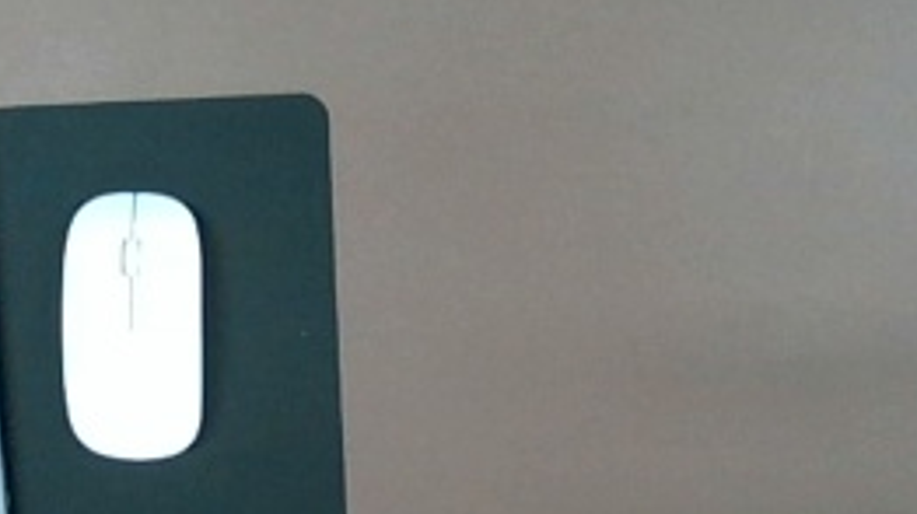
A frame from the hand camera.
Does the white mouse @ <134, 239> need to be pushed right or left to be horizontally centred in the photo?
A: right B: left
Answer: A
Do you think the white mouse @ <134, 239> is narrow enough for the gripper fingers if they open to 10 centimeters?
A: No B: Yes
Answer: B
